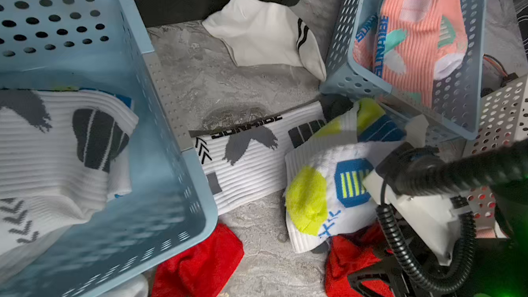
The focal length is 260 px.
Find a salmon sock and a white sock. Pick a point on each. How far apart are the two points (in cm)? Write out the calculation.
Salmon sock: pixel (416, 5), depth ≈ 36.8 cm
White sock: pixel (264, 35), depth ≈ 34.1 cm
Offset in the image plane ≈ 21.7 cm
Depth offset = 36.8 - 34.1 = 2.7 cm
Total distance = sqrt(offset in the image plane^2 + depth offset^2) = sqrt(21.7^2 + 2.7^2) = 21.9 cm
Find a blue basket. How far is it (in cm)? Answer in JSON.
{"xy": [156, 222], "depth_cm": 26.1}
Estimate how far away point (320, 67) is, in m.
0.326
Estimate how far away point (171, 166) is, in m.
0.273
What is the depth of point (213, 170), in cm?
28.4
